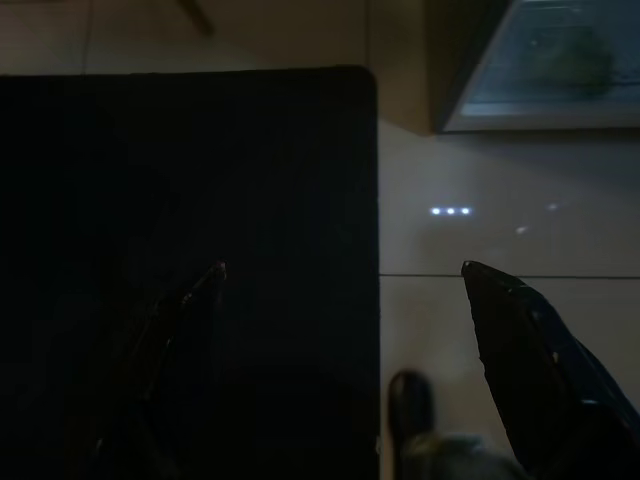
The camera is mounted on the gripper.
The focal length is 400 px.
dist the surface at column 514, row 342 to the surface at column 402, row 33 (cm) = 84.0
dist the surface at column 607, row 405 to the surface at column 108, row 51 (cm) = 102.0
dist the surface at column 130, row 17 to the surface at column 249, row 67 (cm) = 29.9
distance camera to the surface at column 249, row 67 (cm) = 81.4
